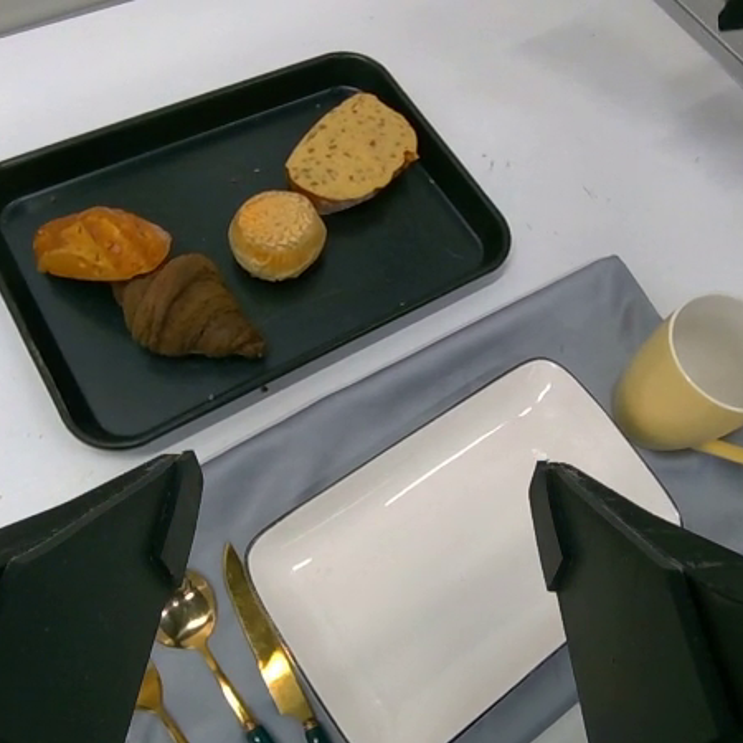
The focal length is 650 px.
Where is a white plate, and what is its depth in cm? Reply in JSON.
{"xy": [400, 585], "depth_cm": 38.6}
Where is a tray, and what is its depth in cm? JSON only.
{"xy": [180, 164], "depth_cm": 49.6}
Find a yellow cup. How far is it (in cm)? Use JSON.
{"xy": [730, 354], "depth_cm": 41.8}
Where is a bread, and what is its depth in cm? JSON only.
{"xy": [360, 147], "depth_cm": 50.0}
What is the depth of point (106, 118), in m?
0.506
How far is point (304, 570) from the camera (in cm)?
37.8
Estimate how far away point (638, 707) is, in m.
0.092
